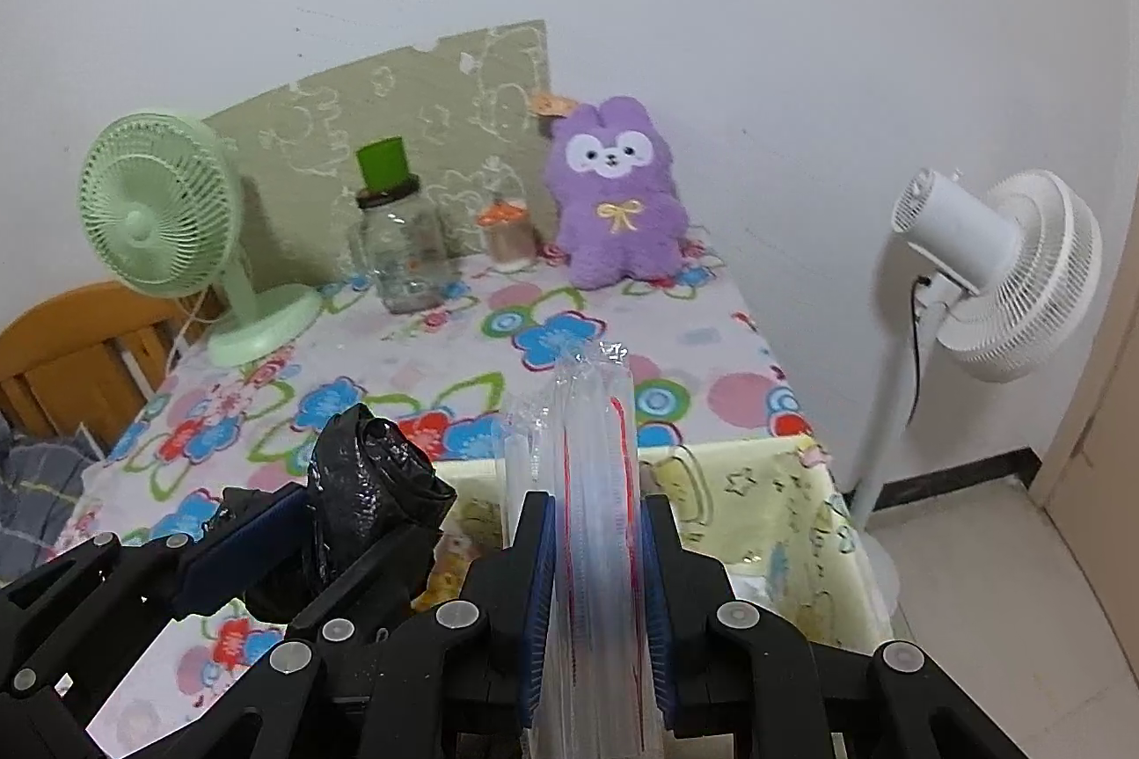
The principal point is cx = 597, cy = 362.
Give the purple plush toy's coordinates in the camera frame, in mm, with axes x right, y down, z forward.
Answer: (16, -214, 531)
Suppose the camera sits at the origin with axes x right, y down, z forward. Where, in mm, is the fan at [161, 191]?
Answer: (-420, -179, 377)
